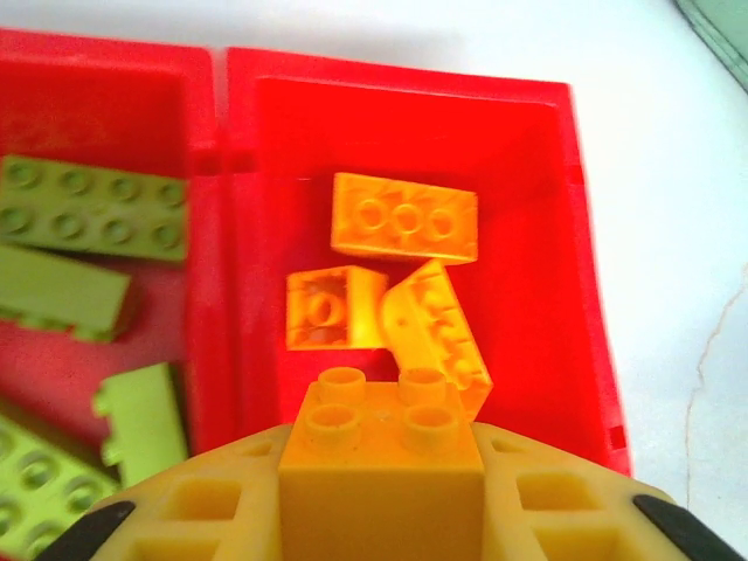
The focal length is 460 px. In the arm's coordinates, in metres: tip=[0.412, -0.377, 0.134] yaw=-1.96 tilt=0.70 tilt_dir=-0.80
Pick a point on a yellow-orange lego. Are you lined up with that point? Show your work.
Yellow-orange lego: pixel (382, 450)
Spot straight below the gripper: (382, 450)
Error right in the image: about -0.007 m
Error up in the image: about 0.005 m
Image right, in the arm's axes = (cos(yaw), sin(yaw)) = (cos(-1.96), sin(-1.96)) = (-0.379, -0.925)
Image up, in the arm's axes = (-sin(yaw), cos(yaw)) = (0.925, -0.379)
Move = error right * image right + error up * image up = -0.007 * (-0.379, -0.925) + 0.005 * (0.925, -0.379) = (0.007, 0.005) m
New position = tip + move = (0.412, -0.377) + (0.007, 0.005) = (0.419, -0.372) m
Length of the move = sqrt(0.007^2 + 0.005^2) = 0.009 m
Lined up (within 0.02 m)? 0.009 < 0.02, so yes
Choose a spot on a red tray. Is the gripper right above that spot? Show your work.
Red tray: pixel (222, 246)
Spot straight below the gripper: (382, 450)
Error right in the image: about -0.033 m
Error up in the image: about 0.049 m
Image right, in the arm's axes = (cos(yaw), sin(yaw)) = (cos(-1.96), sin(-1.96)) = (-0.379, -0.925)
Image up, in the arm's axes = (-sin(yaw), cos(yaw)) = (0.925, -0.379)
Move = error right * image right + error up * image up = -0.033 * (-0.379, -0.925) + 0.049 * (0.925, -0.379) = (0.058, 0.012) m
New position = tip + move = (0.412, -0.377) + (0.058, 0.012) = (0.470, -0.365) m
Length of the move = sqrt(0.058^2 + 0.012^2) = 0.059 m
Lined up (within 0.02 m)? 0.059 >= 0.02, so no
